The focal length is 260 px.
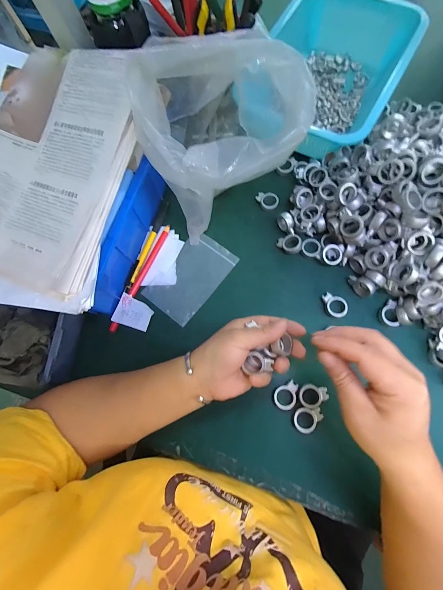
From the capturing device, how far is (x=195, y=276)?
36.5 centimetres

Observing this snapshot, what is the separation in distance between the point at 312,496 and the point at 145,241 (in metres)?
0.380

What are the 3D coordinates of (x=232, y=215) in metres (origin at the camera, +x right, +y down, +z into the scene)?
(0.017, -0.118, 0.382)

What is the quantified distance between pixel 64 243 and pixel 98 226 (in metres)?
0.041

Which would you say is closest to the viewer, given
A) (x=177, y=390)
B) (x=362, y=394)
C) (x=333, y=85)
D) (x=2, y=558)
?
(x=2, y=558)

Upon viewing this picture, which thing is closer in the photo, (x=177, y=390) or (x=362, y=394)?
(x=362, y=394)

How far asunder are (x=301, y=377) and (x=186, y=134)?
36.0 centimetres

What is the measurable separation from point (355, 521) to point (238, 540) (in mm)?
151

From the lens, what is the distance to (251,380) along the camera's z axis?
0.849 feet

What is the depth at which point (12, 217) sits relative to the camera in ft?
0.939

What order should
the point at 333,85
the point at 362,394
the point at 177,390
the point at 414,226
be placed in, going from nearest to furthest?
the point at 362,394 → the point at 177,390 → the point at 414,226 → the point at 333,85

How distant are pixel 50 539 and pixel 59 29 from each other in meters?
0.468

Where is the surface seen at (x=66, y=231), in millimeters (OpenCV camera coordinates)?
(-165, -67, 273)

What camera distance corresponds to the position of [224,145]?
0.253 meters

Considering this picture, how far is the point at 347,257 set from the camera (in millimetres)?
337

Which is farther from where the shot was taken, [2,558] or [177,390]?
[177,390]

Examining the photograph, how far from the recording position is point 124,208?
30.2cm

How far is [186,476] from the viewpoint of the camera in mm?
237

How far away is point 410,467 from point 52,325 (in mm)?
374

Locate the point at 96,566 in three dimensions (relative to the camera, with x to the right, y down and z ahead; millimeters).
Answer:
(-72, 156, 148)

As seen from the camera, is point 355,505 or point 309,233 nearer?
point 355,505

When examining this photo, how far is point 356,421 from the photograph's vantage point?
0.207 m

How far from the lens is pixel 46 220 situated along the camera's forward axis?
0.919 ft
